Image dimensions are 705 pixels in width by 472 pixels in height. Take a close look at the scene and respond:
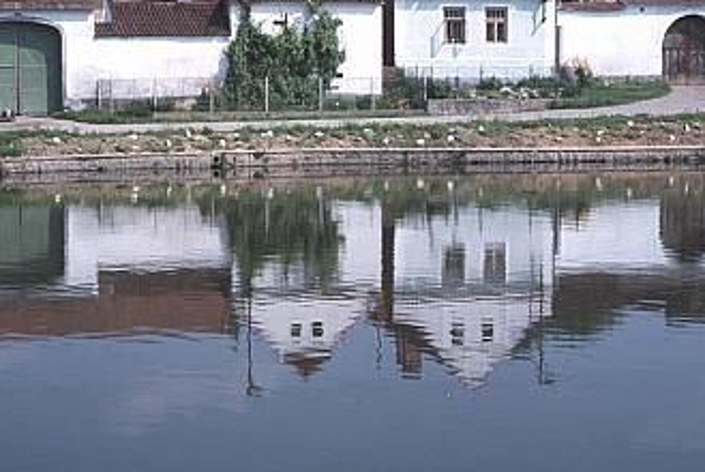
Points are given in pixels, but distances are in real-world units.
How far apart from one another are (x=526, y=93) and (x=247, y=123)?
6106mm

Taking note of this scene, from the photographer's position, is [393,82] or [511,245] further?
[393,82]

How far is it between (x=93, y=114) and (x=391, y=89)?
6878mm

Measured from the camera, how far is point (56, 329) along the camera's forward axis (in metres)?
12.6

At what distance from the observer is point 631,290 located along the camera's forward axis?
47.1ft

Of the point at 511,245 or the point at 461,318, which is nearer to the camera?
the point at 461,318

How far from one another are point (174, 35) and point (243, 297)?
20037 mm

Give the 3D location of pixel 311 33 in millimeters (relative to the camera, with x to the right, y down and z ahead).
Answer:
(-781, -3884, 33406)

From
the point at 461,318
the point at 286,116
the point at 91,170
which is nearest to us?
the point at 461,318

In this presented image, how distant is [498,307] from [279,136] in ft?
46.8

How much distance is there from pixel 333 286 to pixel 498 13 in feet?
73.7

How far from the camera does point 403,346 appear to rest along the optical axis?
11786mm

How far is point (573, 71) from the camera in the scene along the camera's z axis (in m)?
36.3

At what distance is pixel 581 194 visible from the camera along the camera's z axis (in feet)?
75.3

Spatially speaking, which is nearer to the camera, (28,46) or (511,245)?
(511,245)

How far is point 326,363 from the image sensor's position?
11.2 metres

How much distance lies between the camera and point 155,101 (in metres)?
32.4

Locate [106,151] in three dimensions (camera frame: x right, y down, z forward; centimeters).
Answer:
(-373, -128, 2623)

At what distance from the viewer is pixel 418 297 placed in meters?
14.0

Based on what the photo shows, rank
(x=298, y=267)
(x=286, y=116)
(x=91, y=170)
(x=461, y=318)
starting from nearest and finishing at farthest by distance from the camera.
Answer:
(x=461, y=318) < (x=298, y=267) < (x=91, y=170) < (x=286, y=116)

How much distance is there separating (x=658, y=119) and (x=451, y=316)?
17.0 meters

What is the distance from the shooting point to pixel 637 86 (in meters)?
35.3

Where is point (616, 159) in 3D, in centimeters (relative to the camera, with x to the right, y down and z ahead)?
(413, -119, 2756)
